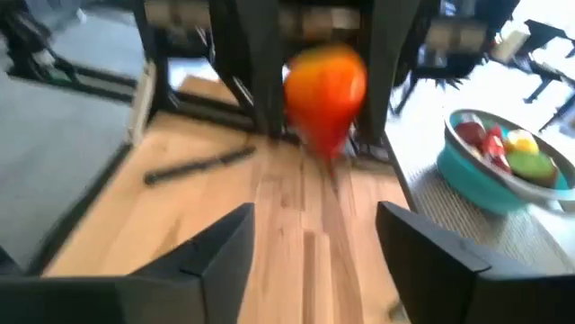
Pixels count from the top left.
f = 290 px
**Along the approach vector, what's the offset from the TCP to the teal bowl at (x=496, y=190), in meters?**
Measured along the approach axis, the fingertips are short of the teal bowl at (x=496, y=190) by 0.240m.

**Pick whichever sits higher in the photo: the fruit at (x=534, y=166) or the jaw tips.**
The fruit at (x=534, y=166) is higher in the photo.

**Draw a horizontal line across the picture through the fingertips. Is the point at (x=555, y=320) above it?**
No.

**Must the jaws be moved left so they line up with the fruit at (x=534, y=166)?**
No

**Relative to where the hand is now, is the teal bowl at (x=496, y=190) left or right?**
With respect to the fingers, the teal bowl at (x=496, y=190) is located on the right.

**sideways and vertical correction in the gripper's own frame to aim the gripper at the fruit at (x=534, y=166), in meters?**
The sideways and vertical offset from the gripper's axis to the fruit at (x=534, y=166) is 0.306m to the right and 0.083m down.

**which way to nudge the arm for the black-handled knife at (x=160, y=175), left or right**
The side of the gripper that the black-handled knife at (x=160, y=175) is on is the left.

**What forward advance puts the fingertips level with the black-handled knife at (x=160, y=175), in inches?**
Along the tool axis, the black-handled knife at (x=160, y=175) sits beyond the tool tip by 13.5in.

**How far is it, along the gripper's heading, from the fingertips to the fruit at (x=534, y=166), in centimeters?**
The along-axis distance from the fingertips to the fruit at (x=534, y=166) works out to 25.9cm.

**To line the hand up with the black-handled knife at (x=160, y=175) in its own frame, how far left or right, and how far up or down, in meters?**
To line the gripper up with the black-handled knife at (x=160, y=175) in its own frame, it should move 0.230m to the left and 0.131m down.

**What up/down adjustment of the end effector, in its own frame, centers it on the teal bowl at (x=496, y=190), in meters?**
The up/down move of the end effector in its own frame that lines it up with the teal bowl at (x=496, y=190) is 0.109m down.

